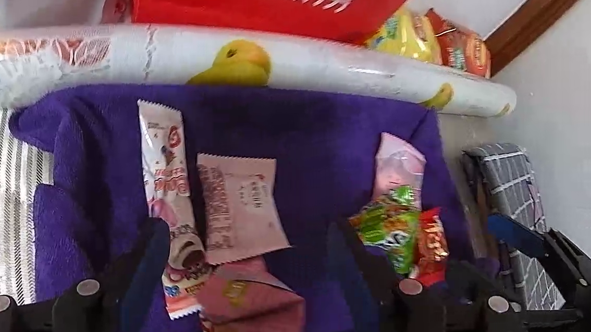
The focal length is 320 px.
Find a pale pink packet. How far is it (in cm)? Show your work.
Location: (242, 208)
Opposite edges: (205, 209), (275, 203)
Size in the image = sqrt((275 - 205)**2 + (209 - 203)**2) = 70 px
Real size ~ 4.4 cm
Depth = focal length * real size / size in the image = 320 * 4.4 / 70 = 20.1 cm
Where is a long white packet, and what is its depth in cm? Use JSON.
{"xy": [166, 171], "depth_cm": 17.5}
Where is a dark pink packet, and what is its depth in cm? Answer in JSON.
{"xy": [249, 322], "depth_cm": 13.0}
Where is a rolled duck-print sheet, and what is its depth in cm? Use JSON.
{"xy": [150, 62], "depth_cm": 17.9}
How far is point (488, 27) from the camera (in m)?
0.50
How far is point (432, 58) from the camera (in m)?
0.38
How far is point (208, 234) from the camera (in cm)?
18.2
